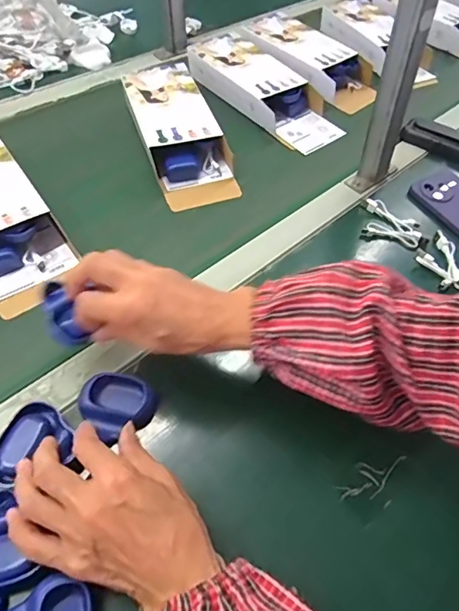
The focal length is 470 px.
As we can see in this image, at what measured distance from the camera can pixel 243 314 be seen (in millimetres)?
375

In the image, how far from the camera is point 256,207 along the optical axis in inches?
22.80

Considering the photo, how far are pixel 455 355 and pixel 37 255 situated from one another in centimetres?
42.6

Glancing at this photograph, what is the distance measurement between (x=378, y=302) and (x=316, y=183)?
30.3cm

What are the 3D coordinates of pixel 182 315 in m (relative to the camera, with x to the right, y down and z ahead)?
(-0.035, 0.006, 0.375)

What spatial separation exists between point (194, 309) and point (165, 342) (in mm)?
33

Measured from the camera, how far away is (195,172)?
0.598 meters

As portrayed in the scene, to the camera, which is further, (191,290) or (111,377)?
(111,377)

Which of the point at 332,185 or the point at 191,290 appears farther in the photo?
the point at 332,185

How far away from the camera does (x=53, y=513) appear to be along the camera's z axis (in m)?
0.349

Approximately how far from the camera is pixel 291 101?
0.666m

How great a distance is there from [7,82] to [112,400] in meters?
0.552

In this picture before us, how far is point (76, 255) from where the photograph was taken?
538 millimetres

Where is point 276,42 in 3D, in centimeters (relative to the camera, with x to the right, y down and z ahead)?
(7.7, -44.3, 73.3)

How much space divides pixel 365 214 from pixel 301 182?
9.8 centimetres

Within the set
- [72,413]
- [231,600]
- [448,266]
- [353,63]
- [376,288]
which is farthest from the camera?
[353,63]

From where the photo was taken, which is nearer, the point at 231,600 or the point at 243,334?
the point at 231,600

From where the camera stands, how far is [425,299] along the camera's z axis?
35.6cm

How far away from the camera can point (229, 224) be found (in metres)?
0.565

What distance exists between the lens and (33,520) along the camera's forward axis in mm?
352

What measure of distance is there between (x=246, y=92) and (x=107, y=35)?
1.076 ft

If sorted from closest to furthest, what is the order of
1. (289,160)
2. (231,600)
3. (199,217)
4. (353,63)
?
(231,600), (199,217), (289,160), (353,63)

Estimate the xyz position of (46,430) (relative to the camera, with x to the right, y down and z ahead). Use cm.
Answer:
(-14.4, 9.6, 41.4)
